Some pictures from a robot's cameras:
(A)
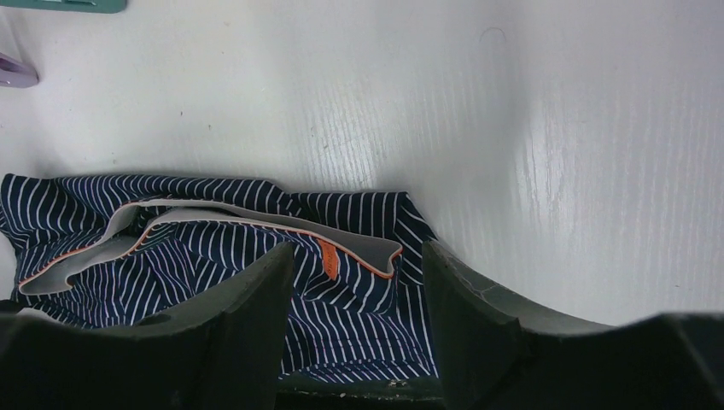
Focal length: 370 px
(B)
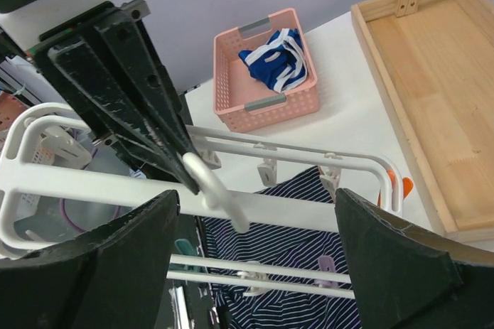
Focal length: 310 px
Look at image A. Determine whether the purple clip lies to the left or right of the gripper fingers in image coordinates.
Left.
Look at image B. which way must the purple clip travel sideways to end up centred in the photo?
Left.
